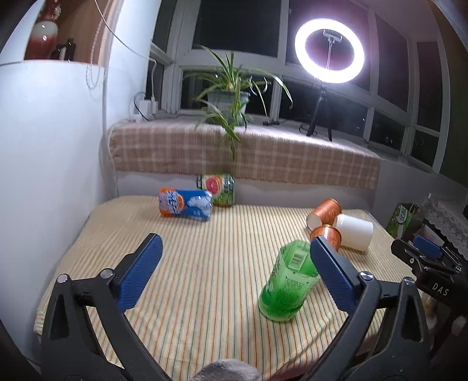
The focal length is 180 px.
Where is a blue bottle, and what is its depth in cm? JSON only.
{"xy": [185, 203], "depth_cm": 38.9}
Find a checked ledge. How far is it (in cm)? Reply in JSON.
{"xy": [263, 158], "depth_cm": 48.7}
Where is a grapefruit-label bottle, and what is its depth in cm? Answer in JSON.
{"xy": [216, 189], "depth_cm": 44.7}
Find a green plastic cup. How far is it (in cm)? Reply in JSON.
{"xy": [288, 281], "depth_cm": 17.0}
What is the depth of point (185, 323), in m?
0.188
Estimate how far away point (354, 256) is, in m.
0.326
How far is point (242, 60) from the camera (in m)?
0.968
